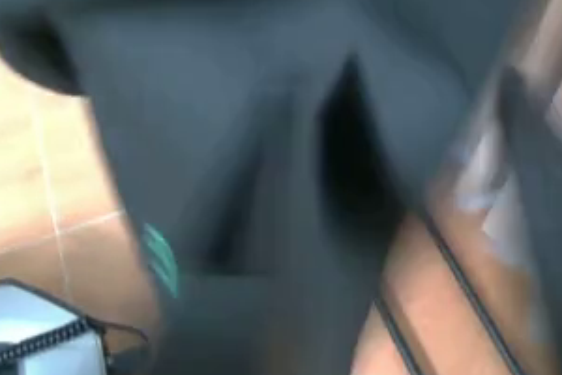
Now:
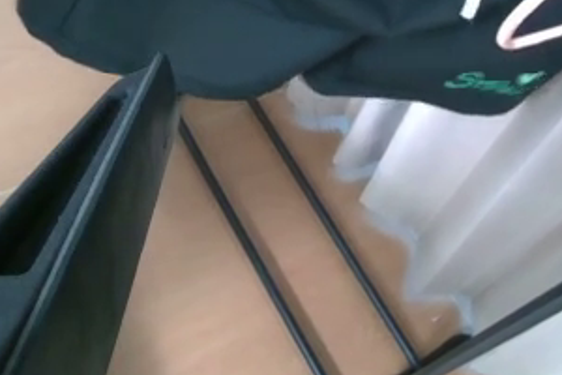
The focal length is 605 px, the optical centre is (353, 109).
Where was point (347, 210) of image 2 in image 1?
[468, 241]
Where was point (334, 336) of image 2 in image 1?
[450, 370]
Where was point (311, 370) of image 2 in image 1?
out of view
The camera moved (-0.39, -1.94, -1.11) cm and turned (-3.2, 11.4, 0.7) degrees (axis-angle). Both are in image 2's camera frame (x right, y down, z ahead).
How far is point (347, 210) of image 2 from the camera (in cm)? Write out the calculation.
Same point in image 1: (468, 241)
Lens distortion: small
With the camera's turn undone = (468, 241) rotated by (3.2, -11.4, -0.7) degrees = (347, 203)
Shift in y = 203 - 210 = -7 px, too small to triangulate
Depth: about 127.5 cm
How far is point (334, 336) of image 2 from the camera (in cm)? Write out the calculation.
Same point in image 1: (450, 370)
Lens distortion: small
With the camera's turn undone = (450, 370) rotated by (3.2, -11.4, -0.7) degrees = (331, 327)
Shift in y = 327 - 336 = -9 px, too small to triangulate
Depth: about 112.6 cm
